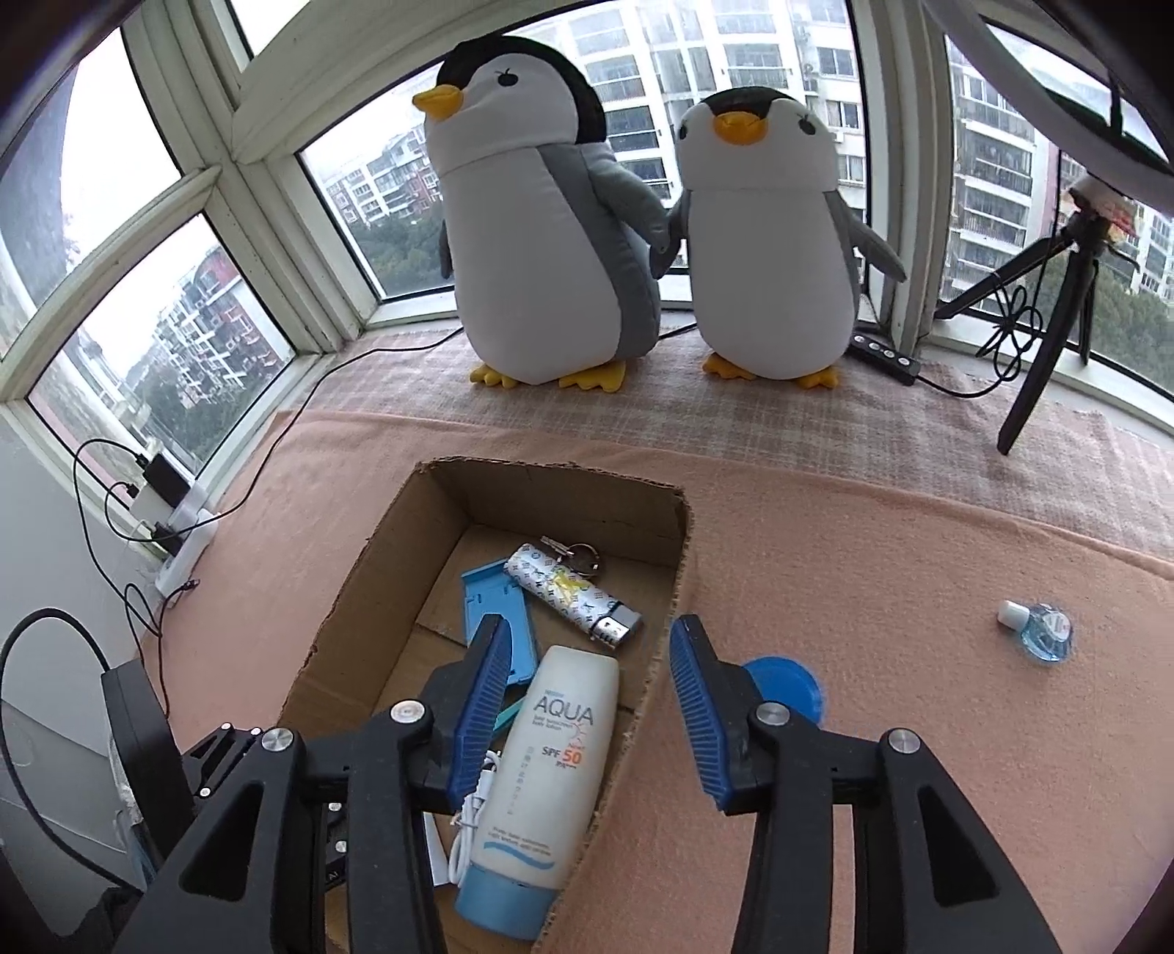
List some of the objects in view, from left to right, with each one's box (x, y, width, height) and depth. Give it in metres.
1. cardboard box: [280, 458, 409, 496], 0.255 m
2. penguin plush toy: [413, 34, 256, 358], 0.275 m
3. white charging cable: [448, 751, 52, 136], 0.172 m
4. white sunscreen bottle: [456, 646, 163, 294], 0.157 m
5. patterned lighter: [505, 545, 136, 104], 0.223 m
6. metal key ring: [540, 536, 61, 43], 0.257 m
7. penguin plush toy: [651, 87, 254, 300], 0.223 m
8. blue round lid: [743, 656, 80, 69], 0.185 m

